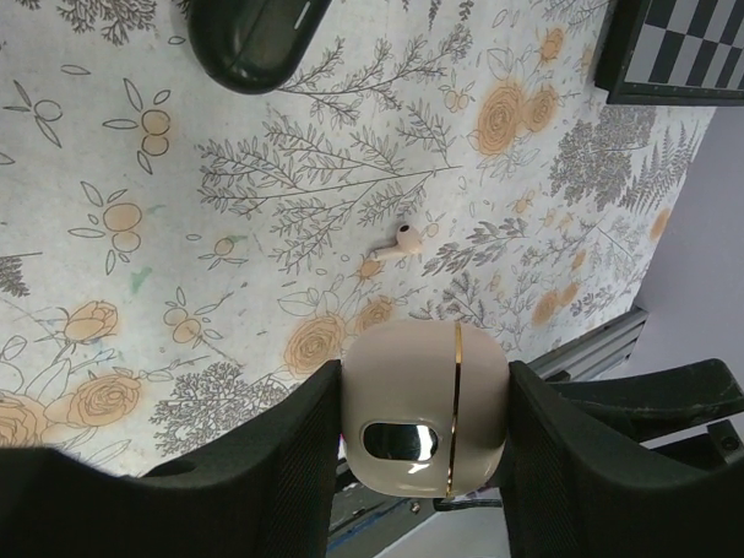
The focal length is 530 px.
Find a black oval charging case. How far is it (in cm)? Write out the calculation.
Location: (251, 36)
Opposite edges: (193, 47), (307, 47)
Size in the image = 307 - 193 = 114 px
Actual size ≈ 3.7 cm
Depth = focal length * actual size / size in the image = 530 * 3.7 / 114 = 17.2 cm
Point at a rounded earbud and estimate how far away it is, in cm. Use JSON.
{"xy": [409, 244], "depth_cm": 29.6}
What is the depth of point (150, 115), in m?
0.18
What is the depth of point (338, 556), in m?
0.43
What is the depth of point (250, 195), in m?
0.23
